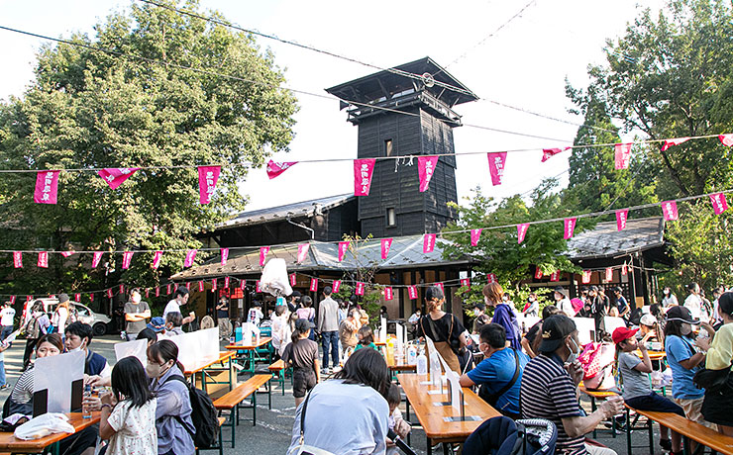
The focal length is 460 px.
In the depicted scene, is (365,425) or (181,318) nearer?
(365,425)

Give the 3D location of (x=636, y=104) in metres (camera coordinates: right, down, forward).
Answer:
(13.27, -6.06, 22.56)

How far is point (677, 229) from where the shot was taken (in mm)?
16781

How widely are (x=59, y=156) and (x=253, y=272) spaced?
8238mm

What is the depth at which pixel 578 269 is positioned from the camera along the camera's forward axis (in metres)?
12.8

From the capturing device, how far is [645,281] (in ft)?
53.3

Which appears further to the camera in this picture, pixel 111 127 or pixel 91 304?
pixel 91 304

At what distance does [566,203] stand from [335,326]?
8185 mm

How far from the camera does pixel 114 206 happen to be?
58.9 feet

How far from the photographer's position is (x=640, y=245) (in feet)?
44.2

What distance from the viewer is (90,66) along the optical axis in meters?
19.2

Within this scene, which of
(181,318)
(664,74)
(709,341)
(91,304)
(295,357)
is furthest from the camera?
(91,304)

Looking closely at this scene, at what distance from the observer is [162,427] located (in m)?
3.45

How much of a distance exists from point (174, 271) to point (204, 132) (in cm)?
605

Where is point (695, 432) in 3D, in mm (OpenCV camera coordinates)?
(2609, 1628, 3635)

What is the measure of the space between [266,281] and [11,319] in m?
7.64

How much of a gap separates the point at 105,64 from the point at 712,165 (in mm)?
27208

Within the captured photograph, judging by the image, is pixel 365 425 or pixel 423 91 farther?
pixel 423 91

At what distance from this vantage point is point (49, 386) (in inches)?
158

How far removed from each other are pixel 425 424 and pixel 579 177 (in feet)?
96.8

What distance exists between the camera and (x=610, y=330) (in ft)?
28.5

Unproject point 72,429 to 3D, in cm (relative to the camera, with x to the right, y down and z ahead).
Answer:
(-234, 161, 365)

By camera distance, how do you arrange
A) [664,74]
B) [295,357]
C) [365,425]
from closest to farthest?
[365,425]
[295,357]
[664,74]
